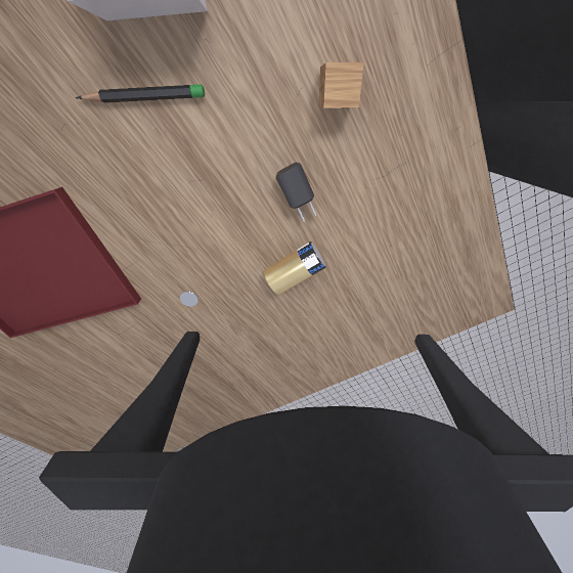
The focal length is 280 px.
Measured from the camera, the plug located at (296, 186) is 25.3 cm away.
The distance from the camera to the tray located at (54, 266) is 30.7 cm.
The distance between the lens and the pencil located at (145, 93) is 22.2 cm.
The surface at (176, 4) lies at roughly 18.5 cm from the camera.
